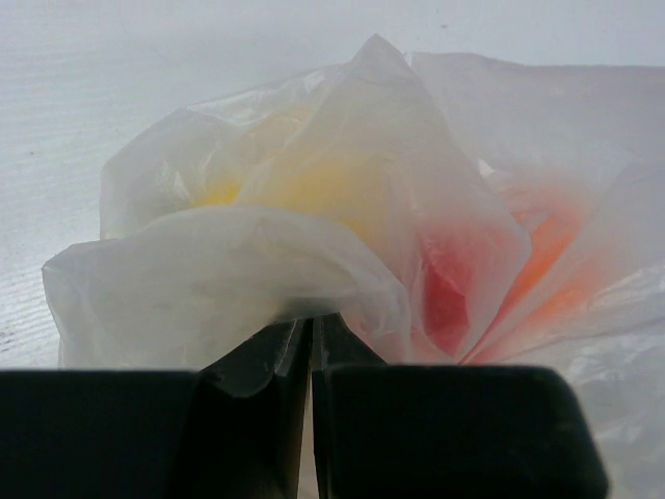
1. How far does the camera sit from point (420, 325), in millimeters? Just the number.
199
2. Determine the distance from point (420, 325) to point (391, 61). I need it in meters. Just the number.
0.159
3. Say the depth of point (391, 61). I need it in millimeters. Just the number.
245
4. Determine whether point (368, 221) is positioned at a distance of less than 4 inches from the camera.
No
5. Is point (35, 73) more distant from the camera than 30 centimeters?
No
